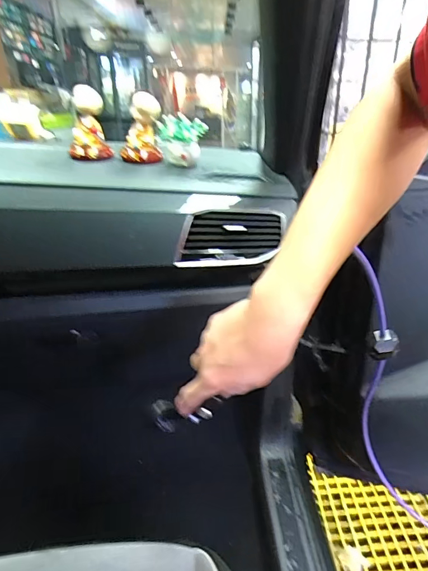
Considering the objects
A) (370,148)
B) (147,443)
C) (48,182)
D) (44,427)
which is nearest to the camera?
(370,148)

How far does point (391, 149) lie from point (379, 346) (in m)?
0.375

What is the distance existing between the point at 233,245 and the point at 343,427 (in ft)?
2.231

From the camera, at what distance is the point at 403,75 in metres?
0.335

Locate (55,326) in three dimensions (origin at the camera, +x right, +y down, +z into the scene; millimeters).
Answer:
(-238, 63, 618)

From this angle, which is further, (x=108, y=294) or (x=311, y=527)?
(x=311, y=527)

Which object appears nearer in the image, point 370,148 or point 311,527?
point 370,148

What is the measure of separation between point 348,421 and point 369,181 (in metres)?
0.817

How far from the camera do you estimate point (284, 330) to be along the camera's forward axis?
0.358 metres

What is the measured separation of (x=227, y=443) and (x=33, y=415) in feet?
1.343

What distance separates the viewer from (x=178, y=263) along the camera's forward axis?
589 mm

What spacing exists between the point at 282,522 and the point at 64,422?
1.625 feet

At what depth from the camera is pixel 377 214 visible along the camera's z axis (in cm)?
36.5

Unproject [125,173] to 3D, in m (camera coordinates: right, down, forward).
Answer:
(-0.137, -0.176, 0.640)

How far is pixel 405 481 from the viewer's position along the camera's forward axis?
3.063 ft

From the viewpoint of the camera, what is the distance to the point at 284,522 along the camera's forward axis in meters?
0.813

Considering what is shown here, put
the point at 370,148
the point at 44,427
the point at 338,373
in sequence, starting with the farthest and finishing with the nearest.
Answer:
the point at 338,373, the point at 44,427, the point at 370,148

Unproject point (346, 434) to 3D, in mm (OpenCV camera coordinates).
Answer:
(356, 400, 1012)

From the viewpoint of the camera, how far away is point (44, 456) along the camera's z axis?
75.5cm

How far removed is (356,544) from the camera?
116.2 cm

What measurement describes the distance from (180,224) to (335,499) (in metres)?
1.196

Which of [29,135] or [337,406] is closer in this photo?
[29,135]

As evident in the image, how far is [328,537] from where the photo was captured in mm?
1190
